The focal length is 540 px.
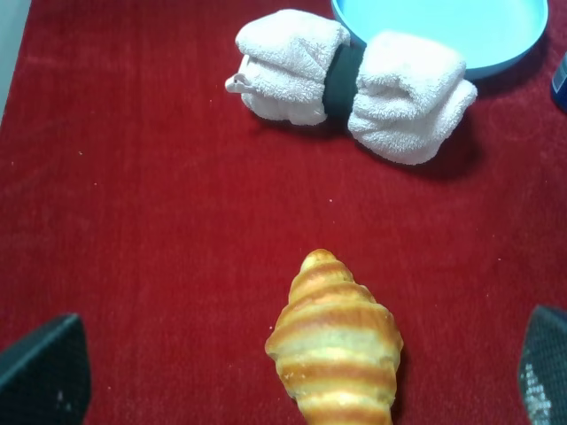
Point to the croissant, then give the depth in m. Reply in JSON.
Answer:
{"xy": [335, 345], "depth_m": 0.326}

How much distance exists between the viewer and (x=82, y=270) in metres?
0.401

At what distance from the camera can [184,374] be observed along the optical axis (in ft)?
1.189

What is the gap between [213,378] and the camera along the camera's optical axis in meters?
0.361

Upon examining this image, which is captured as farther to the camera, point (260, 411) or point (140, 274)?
point (140, 274)

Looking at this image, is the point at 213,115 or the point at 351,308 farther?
the point at 213,115

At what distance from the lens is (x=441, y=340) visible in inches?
14.89

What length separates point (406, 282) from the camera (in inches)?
15.78

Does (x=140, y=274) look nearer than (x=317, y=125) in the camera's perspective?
Yes

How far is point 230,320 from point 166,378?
5.7 centimetres

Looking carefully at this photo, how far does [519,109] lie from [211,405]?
1.215ft

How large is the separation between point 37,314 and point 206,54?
0.284 m

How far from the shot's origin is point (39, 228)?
1.374 ft

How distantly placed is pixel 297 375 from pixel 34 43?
0.412m

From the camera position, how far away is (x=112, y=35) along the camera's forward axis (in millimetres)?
535

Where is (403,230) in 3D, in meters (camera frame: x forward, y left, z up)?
(0.424, -0.095, -0.016)

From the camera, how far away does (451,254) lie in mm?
414

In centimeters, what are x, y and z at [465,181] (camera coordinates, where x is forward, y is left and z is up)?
(45.1, -15.2, 2.5)
